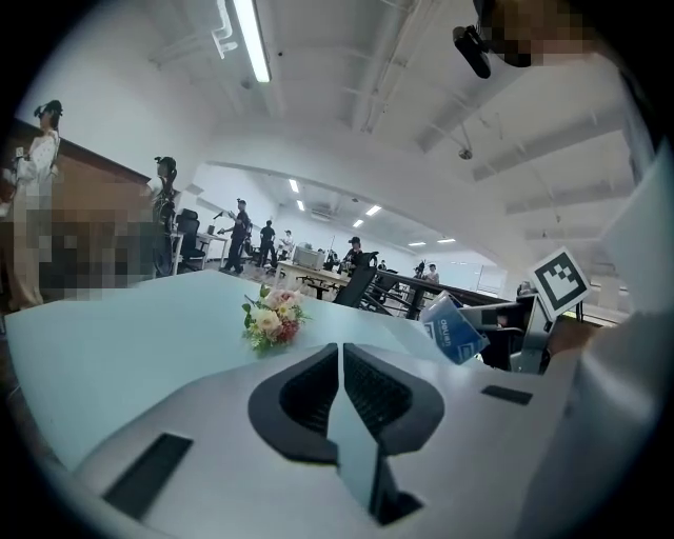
Q1. Which is nearest the camera out of pixel (340,126) and pixel (194,264)?
A1. pixel (340,126)

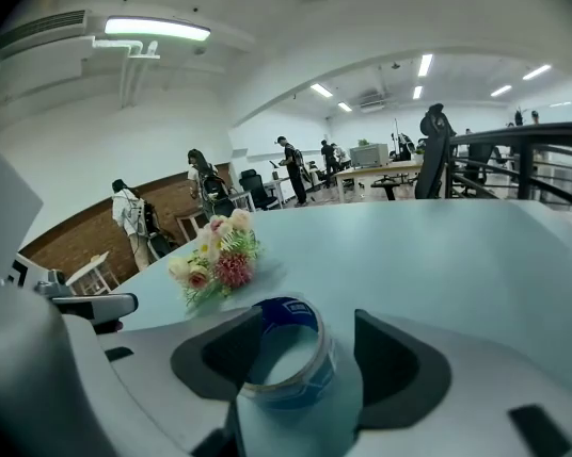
Q2. Which is nearest the camera out of pixel (172,118) and pixel (225,112)?
A2. pixel (172,118)

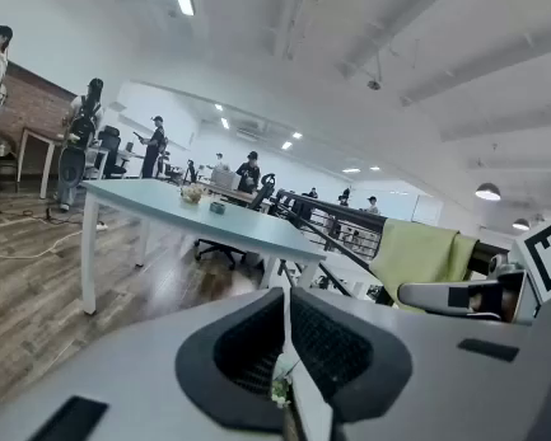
Q3. Which is nearest the camera out of pixel (126,233) and pixel (155,149)?
A3. pixel (126,233)

